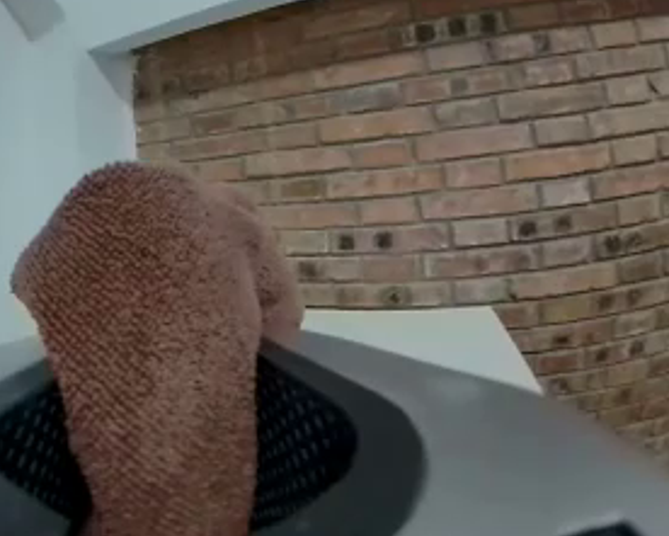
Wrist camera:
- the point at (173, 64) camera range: 78 centimetres.
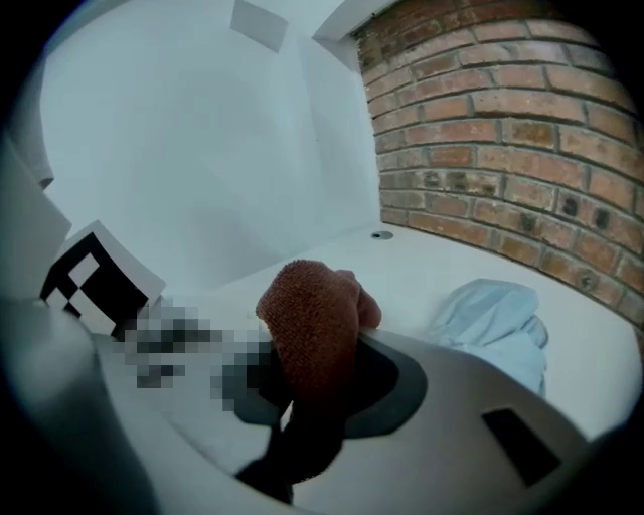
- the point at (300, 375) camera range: 7 centimetres.
